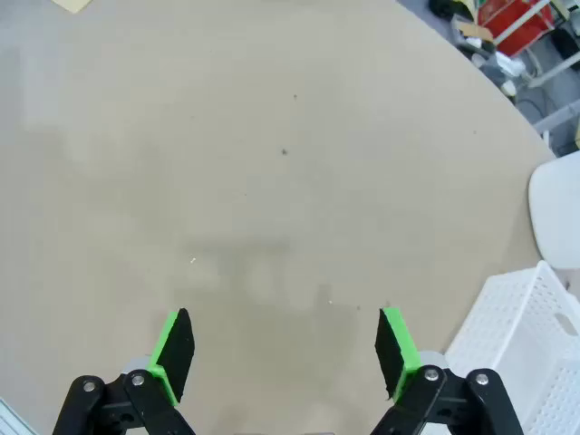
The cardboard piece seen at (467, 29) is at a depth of 1418 millimeters.
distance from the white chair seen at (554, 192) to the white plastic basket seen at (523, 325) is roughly 149 millimeters
